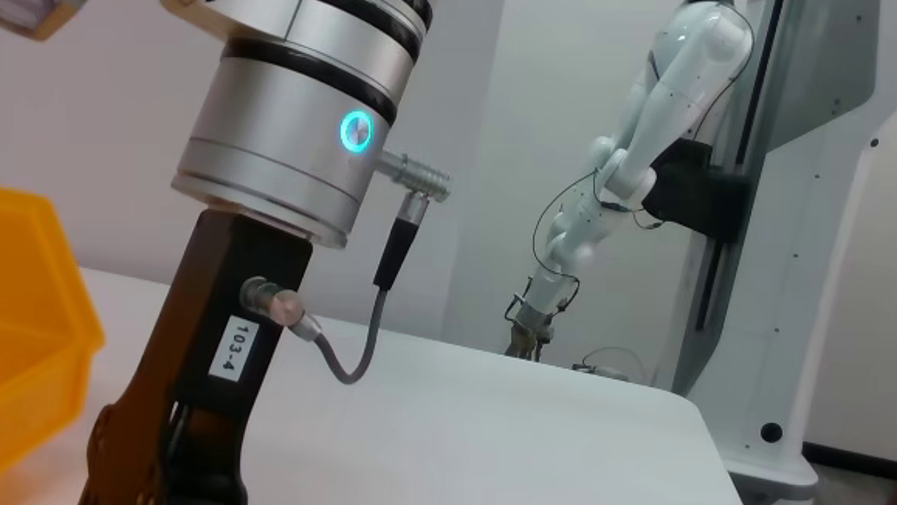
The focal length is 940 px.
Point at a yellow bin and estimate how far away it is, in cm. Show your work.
Position in the image: (42, 326)
Edge pixels: (44, 199), (44, 440)
Size in pixels = 440 - 199 = 241 px
Actual size: about 10.7 cm
Depth = focal length * actual size / size in pixels = 940 * 10.7 / 241 = 41.7 cm
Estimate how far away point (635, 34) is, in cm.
266.2
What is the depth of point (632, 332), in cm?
267.2
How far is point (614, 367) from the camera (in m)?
2.476
